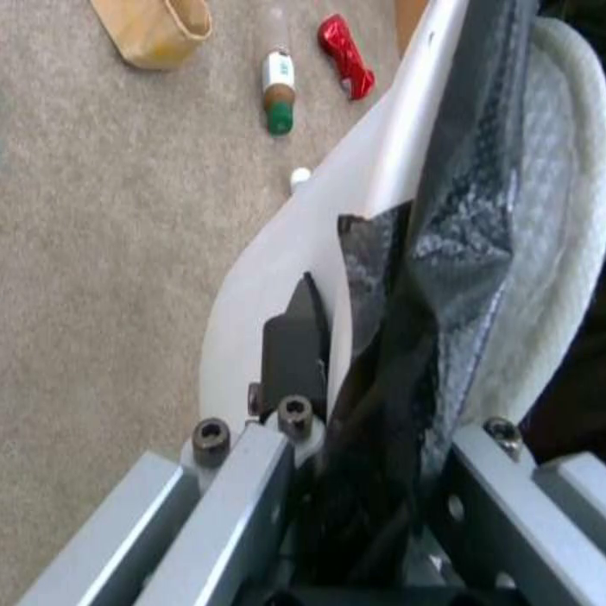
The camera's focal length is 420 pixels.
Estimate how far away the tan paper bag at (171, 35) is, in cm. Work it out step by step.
Actual size ≈ 12.5 cm
Edges: (108, 35), (211, 35)
Size in the image = 211 - 108 = 103 px
Depth = focal length * actual size / size in the image = 420 * 12.5 / 103 = 51.0 cm
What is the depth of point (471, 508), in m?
0.08
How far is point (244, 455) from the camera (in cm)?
8.4
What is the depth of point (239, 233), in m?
0.57
